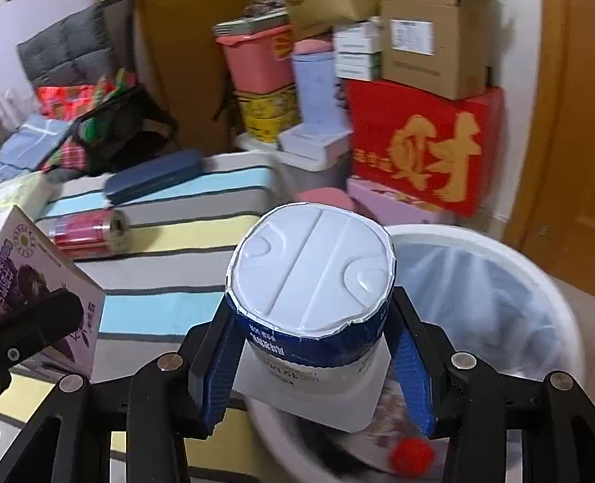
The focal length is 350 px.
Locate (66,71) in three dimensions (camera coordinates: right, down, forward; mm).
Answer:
(-670, -465, 733)

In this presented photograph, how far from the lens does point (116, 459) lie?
0.555 ft

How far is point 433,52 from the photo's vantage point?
596mm

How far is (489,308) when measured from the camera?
277 millimetres

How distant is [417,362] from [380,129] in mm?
859

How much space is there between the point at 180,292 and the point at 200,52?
974mm

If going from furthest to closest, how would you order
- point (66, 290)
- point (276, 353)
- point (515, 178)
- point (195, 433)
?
point (515, 178), point (66, 290), point (276, 353), point (195, 433)

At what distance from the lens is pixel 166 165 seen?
426mm

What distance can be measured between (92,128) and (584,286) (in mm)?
1349

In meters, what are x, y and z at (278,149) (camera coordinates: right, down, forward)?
(-0.060, -0.288, 1.057)

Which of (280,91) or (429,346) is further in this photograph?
(280,91)

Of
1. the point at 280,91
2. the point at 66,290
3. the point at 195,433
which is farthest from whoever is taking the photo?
the point at 280,91

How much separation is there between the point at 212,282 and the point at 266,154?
0.228m

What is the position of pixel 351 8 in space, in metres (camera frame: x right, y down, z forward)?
(0.120, -0.529, 0.647)

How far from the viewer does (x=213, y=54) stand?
100.2cm

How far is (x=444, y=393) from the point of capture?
0.220 ft

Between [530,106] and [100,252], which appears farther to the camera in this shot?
[530,106]

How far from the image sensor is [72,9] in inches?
43.64

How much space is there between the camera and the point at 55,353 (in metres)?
0.113

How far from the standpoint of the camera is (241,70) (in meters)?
0.978

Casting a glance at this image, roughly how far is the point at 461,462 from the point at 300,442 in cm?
15.9

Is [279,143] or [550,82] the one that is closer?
[550,82]

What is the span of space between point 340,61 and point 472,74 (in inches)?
13.72
